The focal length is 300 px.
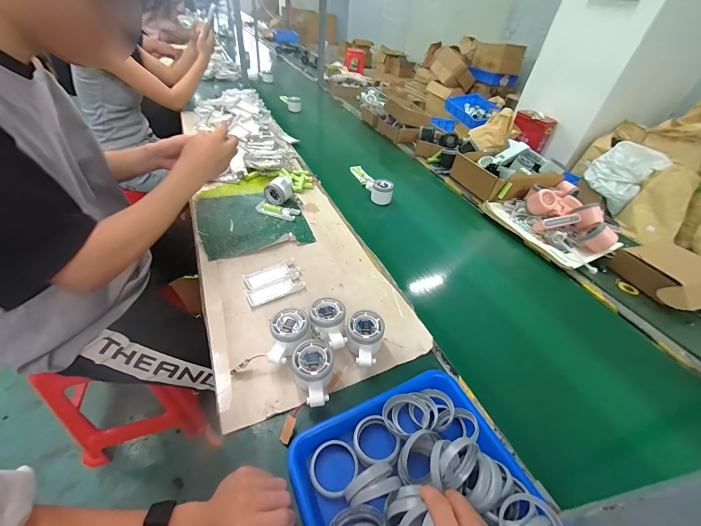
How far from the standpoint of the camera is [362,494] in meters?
0.312

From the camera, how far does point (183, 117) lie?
112.5 cm

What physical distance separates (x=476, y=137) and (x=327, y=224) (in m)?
2.325

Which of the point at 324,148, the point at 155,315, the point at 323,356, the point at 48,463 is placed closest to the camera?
the point at 323,356

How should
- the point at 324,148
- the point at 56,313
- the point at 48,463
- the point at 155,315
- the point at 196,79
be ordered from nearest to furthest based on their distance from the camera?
the point at 56,313, the point at 155,315, the point at 48,463, the point at 196,79, the point at 324,148

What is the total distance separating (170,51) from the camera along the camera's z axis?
1.813 m

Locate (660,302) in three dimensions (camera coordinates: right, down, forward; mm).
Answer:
(619, 80, 599)

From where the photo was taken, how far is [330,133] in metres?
1.767

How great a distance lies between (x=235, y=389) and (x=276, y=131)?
0.897m

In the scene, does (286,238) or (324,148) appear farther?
(324,148)

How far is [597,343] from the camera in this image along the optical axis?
0.617 m

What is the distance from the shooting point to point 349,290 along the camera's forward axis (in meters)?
0.570

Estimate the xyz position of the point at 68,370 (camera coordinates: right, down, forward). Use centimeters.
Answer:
(-56.6, 21.7, 60.1)

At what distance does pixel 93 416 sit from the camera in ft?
3.236

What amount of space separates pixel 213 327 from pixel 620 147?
2.434 metres

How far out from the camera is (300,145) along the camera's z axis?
1.839 m

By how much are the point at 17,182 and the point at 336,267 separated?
1.589 ft

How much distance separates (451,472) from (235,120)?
99.2 centimetres

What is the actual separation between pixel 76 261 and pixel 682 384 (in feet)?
3.184

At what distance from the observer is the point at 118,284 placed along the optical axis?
63.3cm

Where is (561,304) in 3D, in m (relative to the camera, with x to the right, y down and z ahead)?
(0.478, 0.094, 0.677)

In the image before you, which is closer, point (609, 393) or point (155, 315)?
point (609, 393)

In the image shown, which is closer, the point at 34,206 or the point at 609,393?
the point at 34,206
